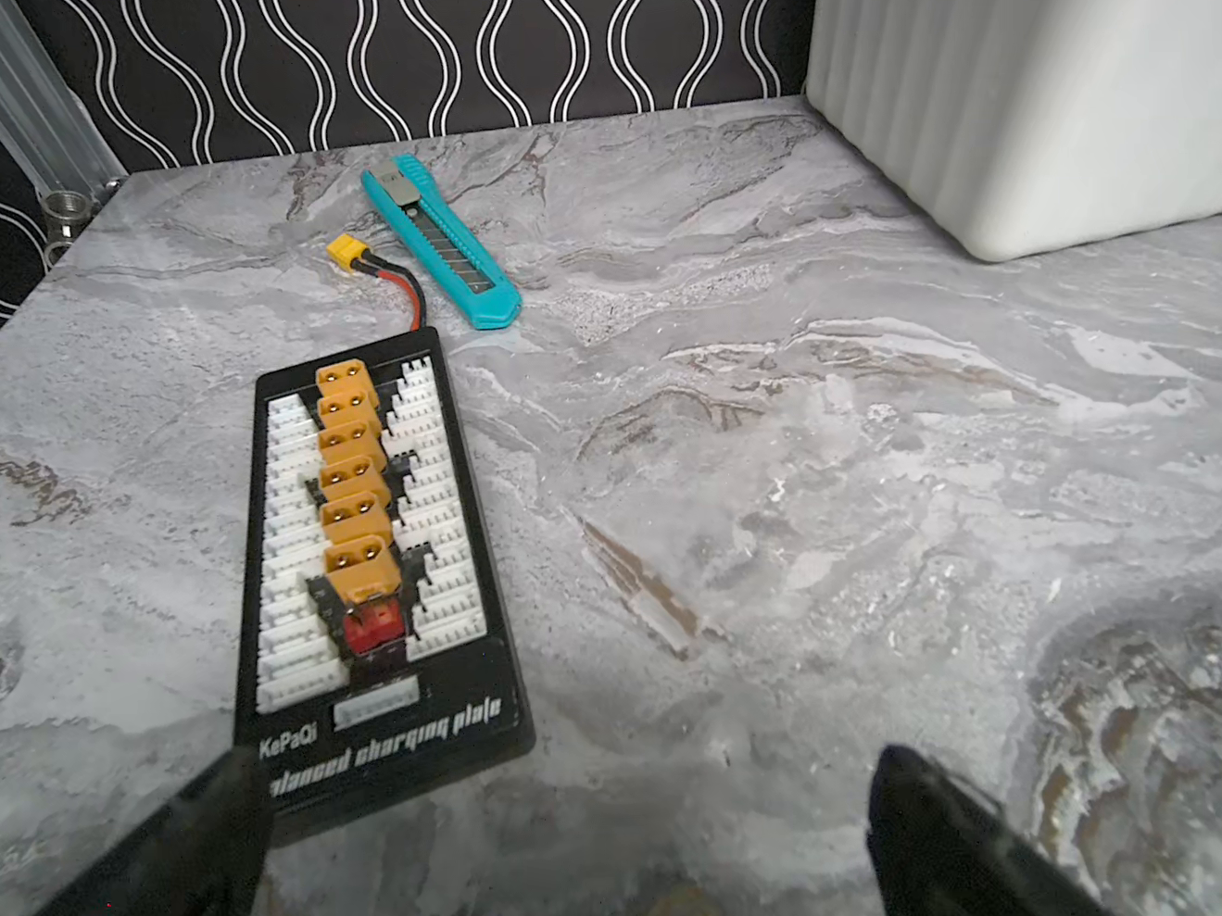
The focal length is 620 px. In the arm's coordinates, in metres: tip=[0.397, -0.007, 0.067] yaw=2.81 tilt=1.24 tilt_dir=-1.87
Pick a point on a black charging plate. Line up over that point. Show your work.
Black charging plate: at (335, 774)
Going straight down, the gripper lands at: (597, 878)
Offset right in the picture: about -0.056 m
Offset up in the picture: about 0.017 m
Picture right, in the arm's axes = (cos(yaw), sin(yaw)) = (cos(2.81), sin(2.81)) = (-0.946, 0.326)
Picture up, in the arm's axes = (-sin(yaw), cos(yaw)) = (-0.326, -0.946)
Move = offset right * picture right + offset up * picture up = -0.056 * (-0.946, 0.326) + 0.017 * (-0.326, -0.946) = (0.047, -0.034) m
New position = tip + move = (0.397, -0.007) + (0.047, -0.034) = (0.444, -0.041) m
Distance to move = sqrt(0.047^2 + (-0.034)^2) = 0.058 m
Lined up before moving (within 0.02 m)? 0.058 >= 0.02, so no
